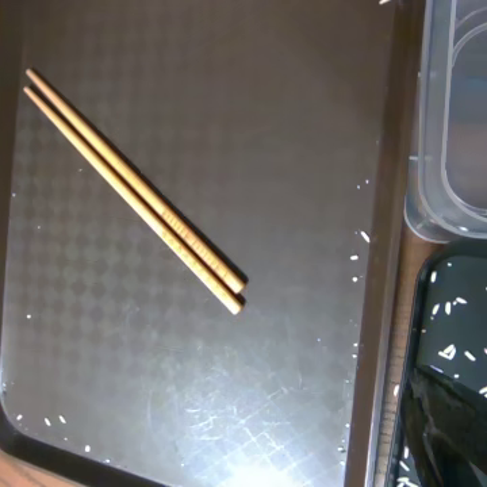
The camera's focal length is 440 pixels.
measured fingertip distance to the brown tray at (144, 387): 228 mm
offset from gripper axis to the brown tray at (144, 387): 26 mm left, 152 mm down
